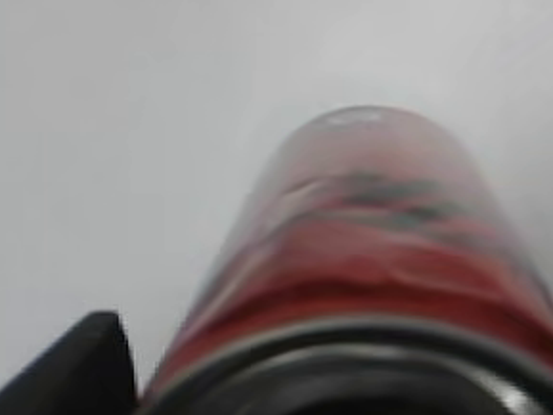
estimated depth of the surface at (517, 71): 21.8cm.
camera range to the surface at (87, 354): 10.6cm.
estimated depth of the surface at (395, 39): 22.3cm.
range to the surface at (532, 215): 22.2cm.
